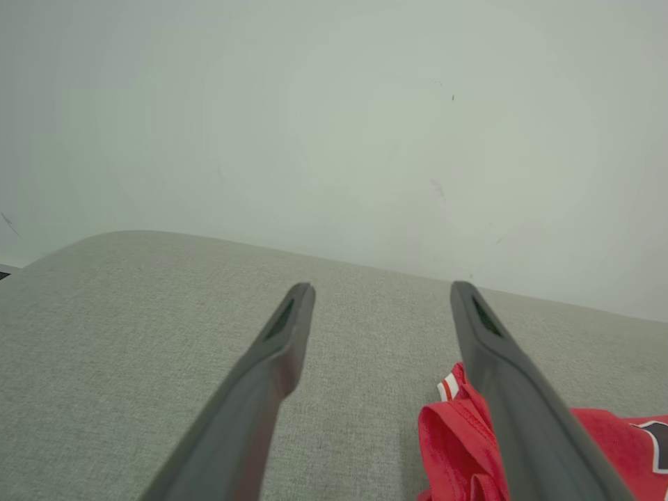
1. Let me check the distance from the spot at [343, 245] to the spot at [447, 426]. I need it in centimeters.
55.9 cm
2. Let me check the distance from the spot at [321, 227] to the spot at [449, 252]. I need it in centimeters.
27.9 cm
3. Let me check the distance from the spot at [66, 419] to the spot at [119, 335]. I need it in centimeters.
7.7 cm
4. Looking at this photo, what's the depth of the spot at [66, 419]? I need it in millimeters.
213 mm from the camera.
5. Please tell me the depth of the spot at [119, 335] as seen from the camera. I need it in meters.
Close to 0.281 m.
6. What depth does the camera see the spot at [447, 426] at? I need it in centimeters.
Approximately 18.6 cm.
